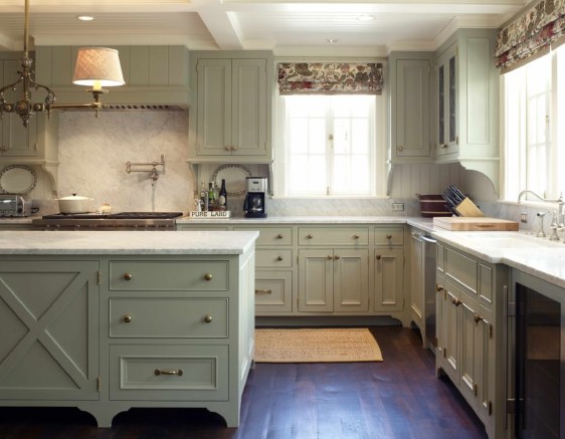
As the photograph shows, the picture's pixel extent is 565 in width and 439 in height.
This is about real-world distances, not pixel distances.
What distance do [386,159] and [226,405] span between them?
3.12 metres

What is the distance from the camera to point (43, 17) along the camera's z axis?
14.3ft

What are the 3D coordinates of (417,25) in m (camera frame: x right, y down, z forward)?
(1.07, -1.53, 4.48)

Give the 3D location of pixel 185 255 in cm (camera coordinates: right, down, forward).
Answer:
(-46, 17, 271)

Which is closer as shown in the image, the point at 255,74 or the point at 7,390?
the point at 7,390

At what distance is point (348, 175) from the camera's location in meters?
5.36

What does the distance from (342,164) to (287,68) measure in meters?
1.02

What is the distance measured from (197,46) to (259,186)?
132 centimetres

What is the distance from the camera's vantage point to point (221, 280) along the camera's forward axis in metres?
2.72

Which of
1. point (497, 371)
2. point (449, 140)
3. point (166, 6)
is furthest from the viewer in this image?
point (449, 140)

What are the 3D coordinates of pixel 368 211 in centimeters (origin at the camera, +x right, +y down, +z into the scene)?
(80, -7, 527)

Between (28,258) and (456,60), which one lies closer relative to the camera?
(28,258)

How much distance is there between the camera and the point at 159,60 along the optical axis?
4817 mm

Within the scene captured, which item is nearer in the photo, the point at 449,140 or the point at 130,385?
the point at 130,385

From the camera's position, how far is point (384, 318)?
4856mm

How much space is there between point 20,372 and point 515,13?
12.4 feet

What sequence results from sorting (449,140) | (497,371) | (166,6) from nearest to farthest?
(497,371) < (166,6) < (449,140)

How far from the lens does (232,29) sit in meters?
4.34

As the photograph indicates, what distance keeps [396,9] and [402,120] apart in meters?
1.24

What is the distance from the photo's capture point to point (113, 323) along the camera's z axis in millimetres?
2731

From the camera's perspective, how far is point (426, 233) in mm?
4072

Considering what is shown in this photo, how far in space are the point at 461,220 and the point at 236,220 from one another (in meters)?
1.84

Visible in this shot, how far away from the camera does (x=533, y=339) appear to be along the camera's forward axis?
7.17 ft
